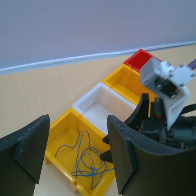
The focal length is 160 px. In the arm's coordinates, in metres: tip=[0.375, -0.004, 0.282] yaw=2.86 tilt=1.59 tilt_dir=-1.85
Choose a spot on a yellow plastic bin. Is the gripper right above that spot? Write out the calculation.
Yellow plastic bin: pixel (64, 131)
Where the gripper would land: (73, 175)
Gap right in the picture ≈ -0.025 m
Gap up in the picture ≈ 0.126 m
Picture right, in the arm's axes = (cos(yaw), sin(yaw)) = (cos(2.86), sin(2.86)) = (-0.961, 0.278)
Picture up, in the arm's axes = (-sin(yaw), cos(yaw)) = (-0.278, -0.961)
Move = gap right * picture right + gap up * picture up = -0.025 * (-0.961, 0.278) + 0.126 * (-0.278, -0.961) = (-0.011, -0.128) m
Target = tip + move = (0.375, -0.004) + (-0.011, -0.128) = (0.364, -0.132) m
Distance to move = sqrt((-0.011)^2 + (-0.128)^2) = 0.128 m
Lined up (within 0.02 m)? 0.128 >= 0.02, so no
